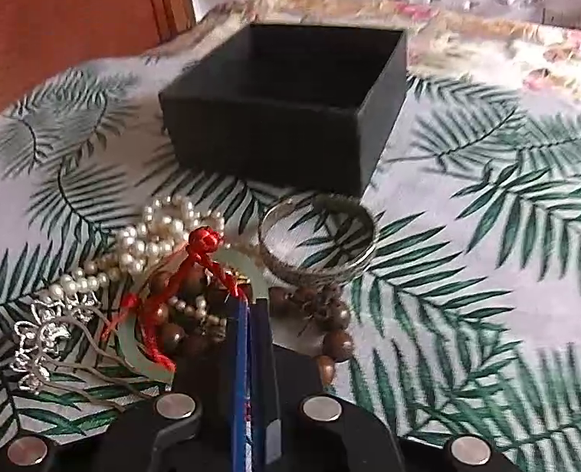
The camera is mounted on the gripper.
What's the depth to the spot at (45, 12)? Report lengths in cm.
Roughly 93cm
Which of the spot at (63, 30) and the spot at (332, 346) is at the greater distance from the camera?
The spot at (63, 30)
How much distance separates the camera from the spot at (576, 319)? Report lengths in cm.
Roughly 19cm
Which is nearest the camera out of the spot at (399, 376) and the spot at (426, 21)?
The spot at (399, 376)
